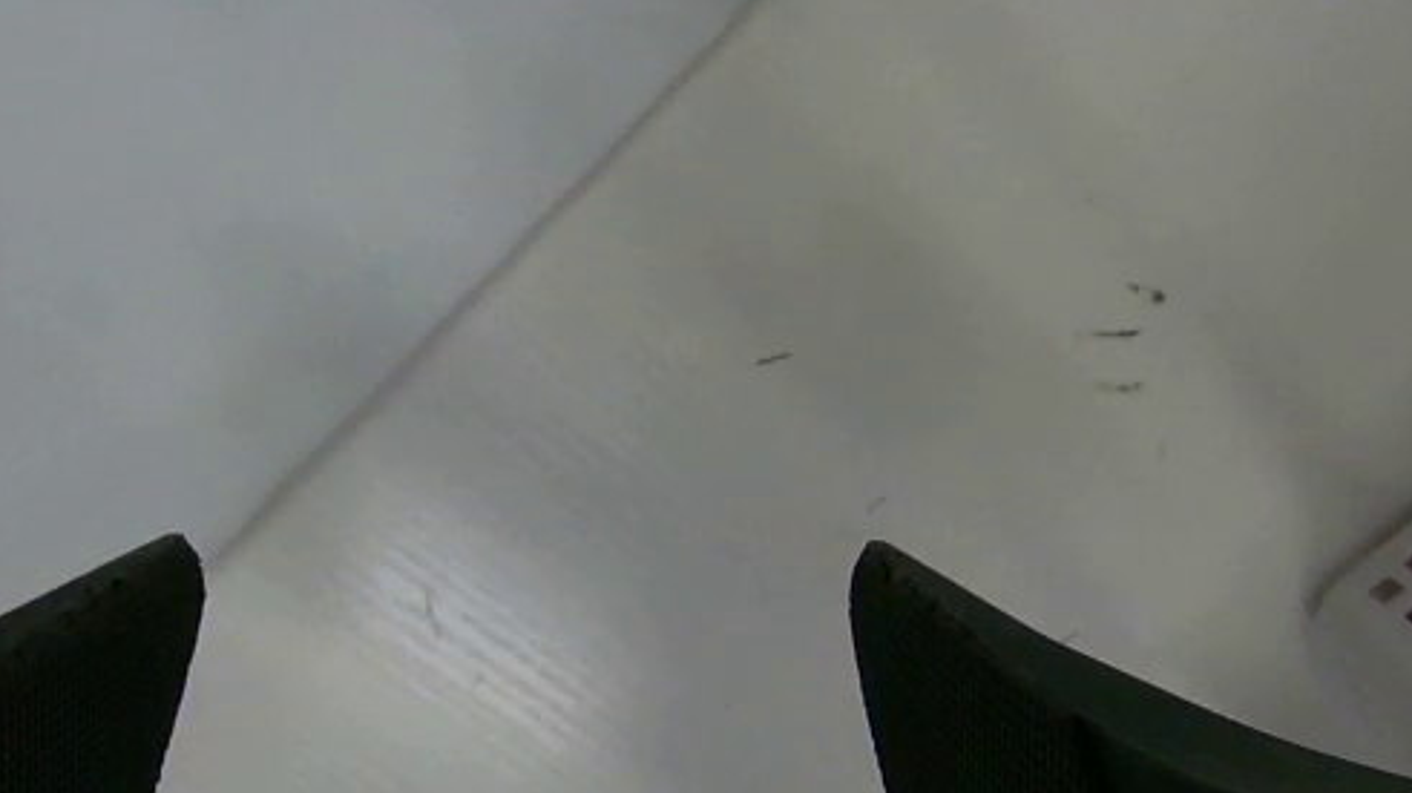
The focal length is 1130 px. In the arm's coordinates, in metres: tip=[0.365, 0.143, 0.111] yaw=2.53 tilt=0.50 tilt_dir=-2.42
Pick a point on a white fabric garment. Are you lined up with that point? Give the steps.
White fabric garment: at (90, 96)
Spot straight below the gripper: (484, 337)
Error right in the image: about -0.072 m
Error up in the image: about 0.051 m
Image right, in the arm's axes = (cos(yaw), sin(yaw)) = (cos(2.53), sin(2.53)) = (-0.819, 0.574)
Image up, in the arm's axes = (-sin(yaw), cos(yaw)) = (-0.574, -0.819)
Move = error right * image right + error up * image up = -0.072 * (-0.819, 0.574) + 0.051 * (-0.574, -0.819) = (0.030, -0.083) m
New position = tip + move = (0.365, 0.143) + (0.030, -0.083) = (0.395, 0.060) m
Distance to move = sqrt(0.030^2 + (-0.083)^2) = 0.088 m
Lined up (within 0.02 m)? 0.088 >= 0.02, so no
